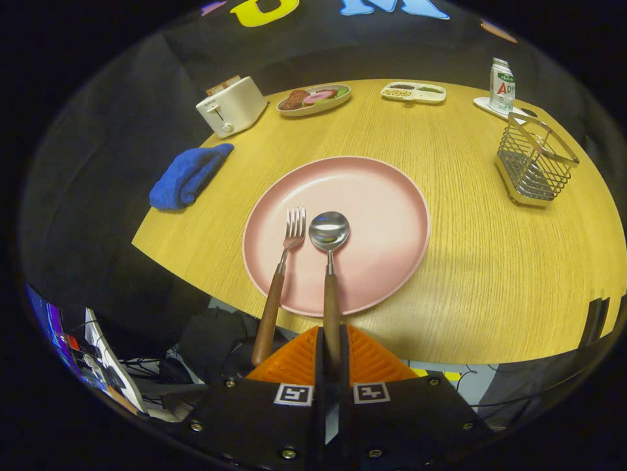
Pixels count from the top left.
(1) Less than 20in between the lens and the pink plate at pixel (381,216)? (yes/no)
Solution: Yes
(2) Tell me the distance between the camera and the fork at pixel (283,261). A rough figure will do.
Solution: 8in
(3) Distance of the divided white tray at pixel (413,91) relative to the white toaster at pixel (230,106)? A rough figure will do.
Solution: 17in
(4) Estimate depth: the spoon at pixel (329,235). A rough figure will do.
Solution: 8in
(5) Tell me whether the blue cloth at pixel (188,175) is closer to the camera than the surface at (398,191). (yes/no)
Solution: No
